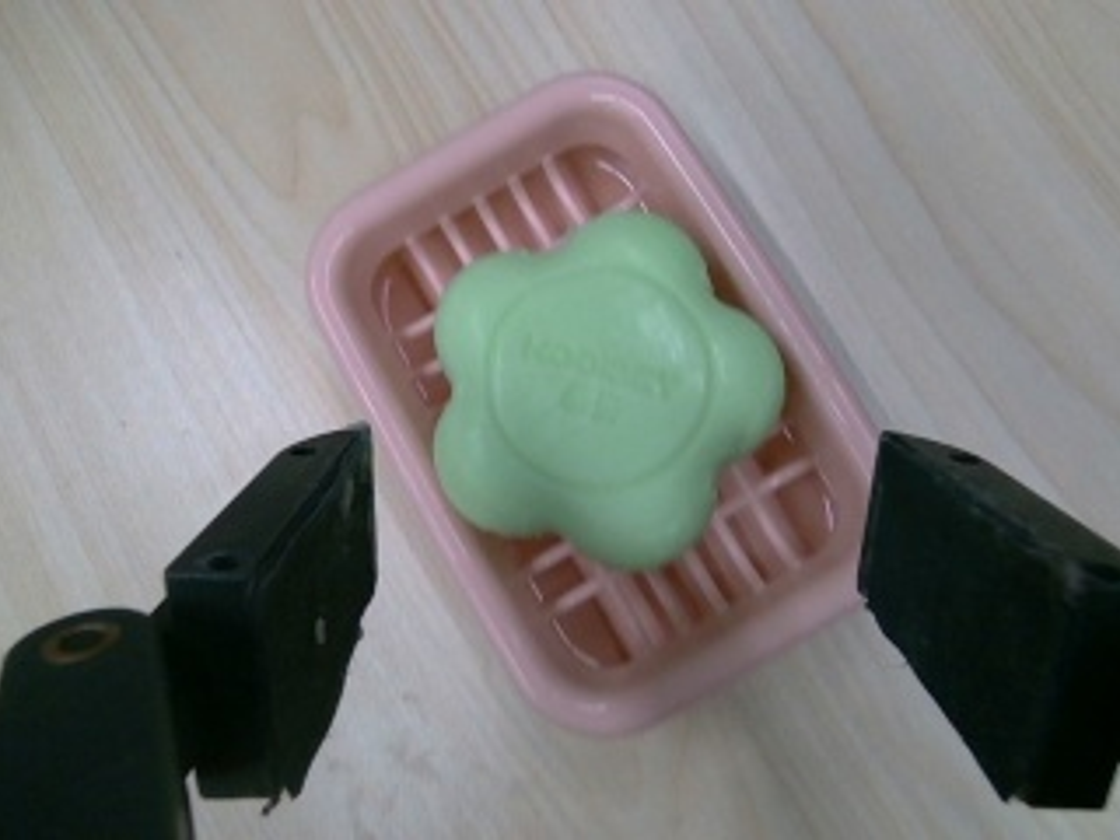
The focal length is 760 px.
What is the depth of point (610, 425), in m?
0.129
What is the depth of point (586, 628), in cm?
15.8
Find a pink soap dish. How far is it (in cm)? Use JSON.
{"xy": [621, 642], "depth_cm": 15.7}
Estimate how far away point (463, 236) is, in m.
0.172
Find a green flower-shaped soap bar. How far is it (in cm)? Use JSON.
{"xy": [614, 376], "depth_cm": 13.0}
